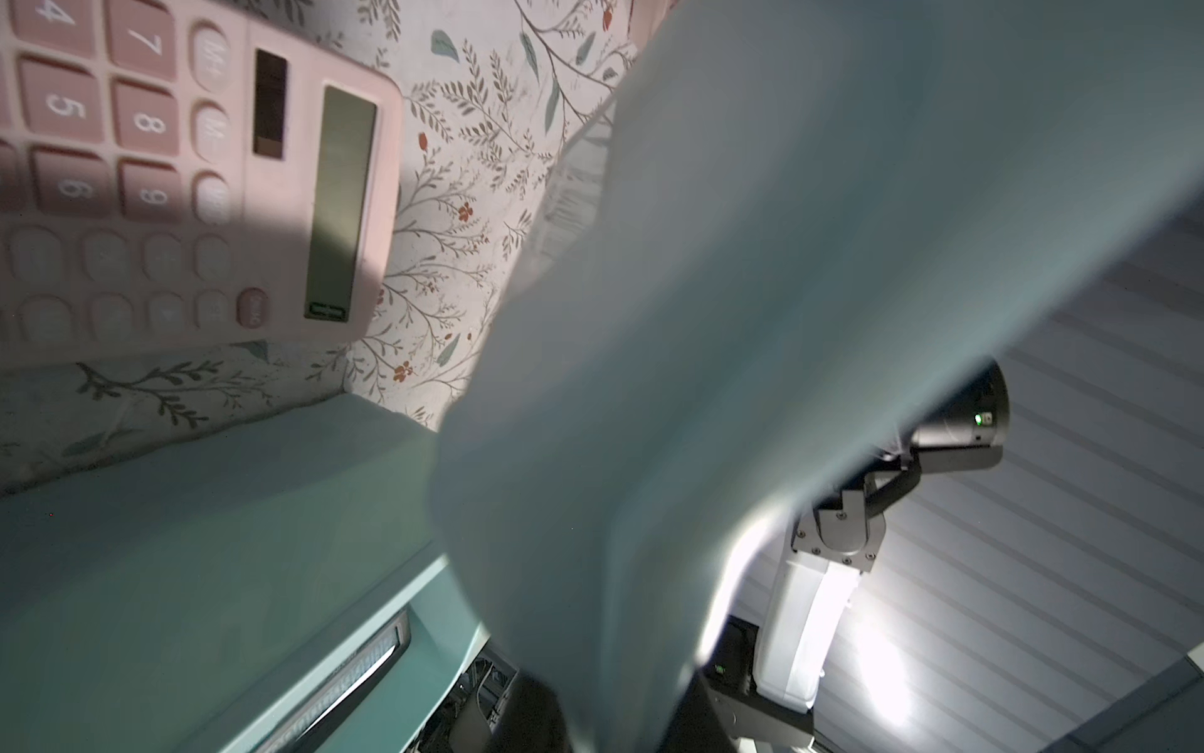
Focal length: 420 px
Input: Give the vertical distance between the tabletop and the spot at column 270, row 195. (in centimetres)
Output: 2.7 centimeters
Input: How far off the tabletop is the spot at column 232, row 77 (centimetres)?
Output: 2.5 centimeters
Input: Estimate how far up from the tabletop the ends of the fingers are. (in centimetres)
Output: 21.1 centimeters
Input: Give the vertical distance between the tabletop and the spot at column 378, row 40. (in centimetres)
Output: 0.0 centimeters
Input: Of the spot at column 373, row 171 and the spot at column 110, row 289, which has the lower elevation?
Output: the spot at column 110, row 289
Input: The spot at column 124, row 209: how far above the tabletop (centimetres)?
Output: 2.2 centimeters
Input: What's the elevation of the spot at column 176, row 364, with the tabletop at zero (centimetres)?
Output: 0.0 centimeters
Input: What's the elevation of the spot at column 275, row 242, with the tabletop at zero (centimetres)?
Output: 2.8 centimeters
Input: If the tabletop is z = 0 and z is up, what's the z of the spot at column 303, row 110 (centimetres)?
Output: 2.9 centimeters
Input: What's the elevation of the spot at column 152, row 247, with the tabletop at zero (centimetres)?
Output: 2.4 centimeters
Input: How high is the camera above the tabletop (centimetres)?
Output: 20.7 centimeters
